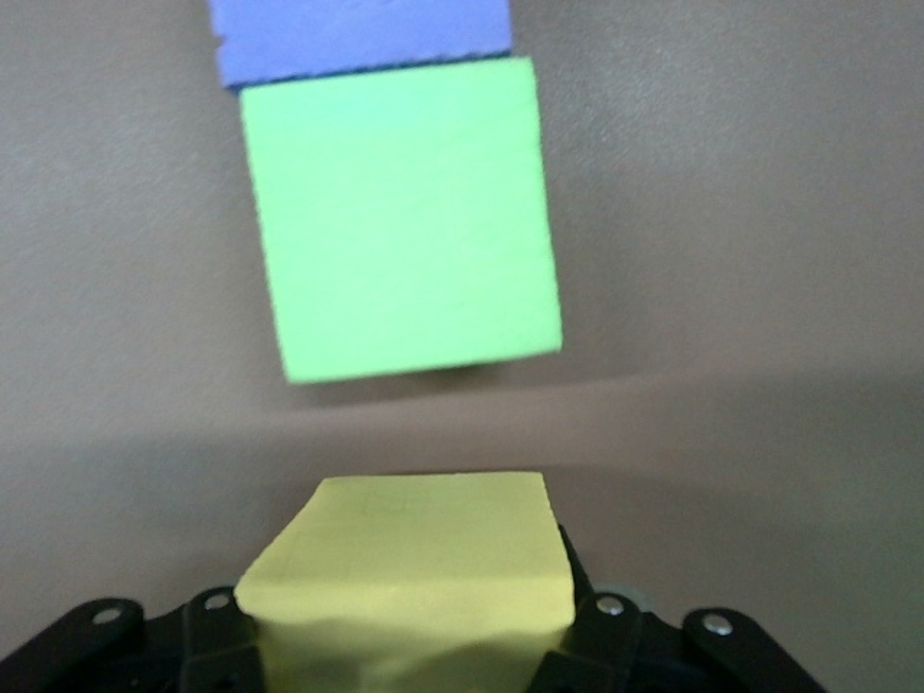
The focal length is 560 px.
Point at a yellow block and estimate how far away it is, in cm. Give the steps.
Location: (406, 583)
Endpoints: (240, 582), (571, 582)
Apparent size = 571 - 240 = 331 px
Real size ~ 6.3 cm
Depth = focal length * real size / apparent size = 560 * 6.3 / 331 = 10.7 cm
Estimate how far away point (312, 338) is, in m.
0.13
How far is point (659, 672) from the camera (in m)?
0.10
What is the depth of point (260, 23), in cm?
12.2
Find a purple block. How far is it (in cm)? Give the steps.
Location: (277, 39)
Endpoints: (223, 44), (511, 44)
Apparent size = 511 - 223 = 288 px
Real size ~ 6.4 cm
Depth = focal length * real size / apparent size = 560 * 6.4 / 288 = 12.4 cm
